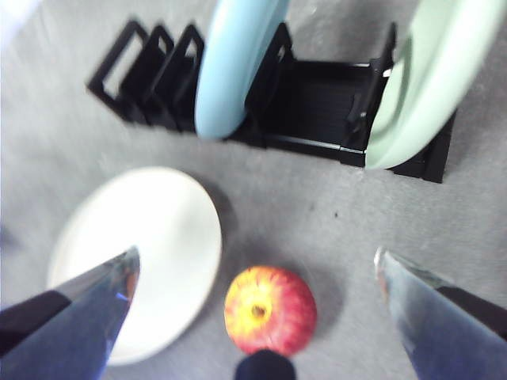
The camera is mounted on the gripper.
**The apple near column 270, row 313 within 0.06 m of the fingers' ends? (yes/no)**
no

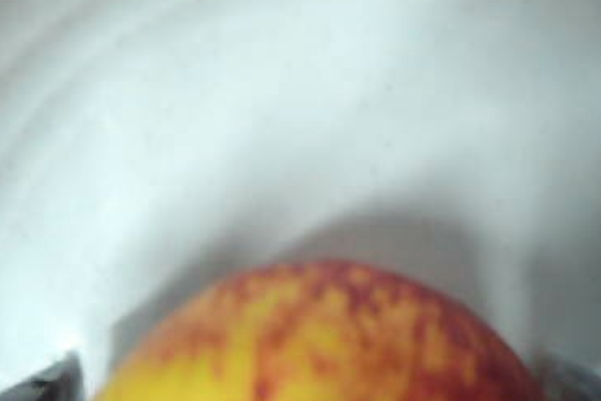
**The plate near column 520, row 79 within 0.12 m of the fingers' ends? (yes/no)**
yes

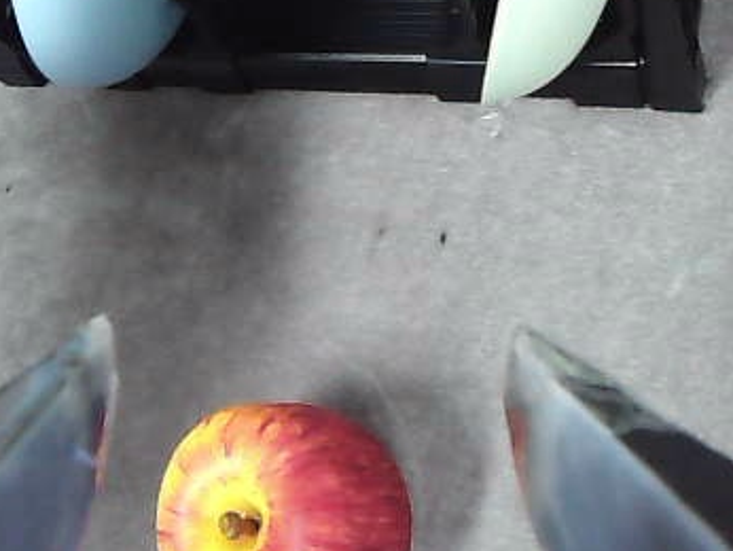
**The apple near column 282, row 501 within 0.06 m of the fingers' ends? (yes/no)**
no

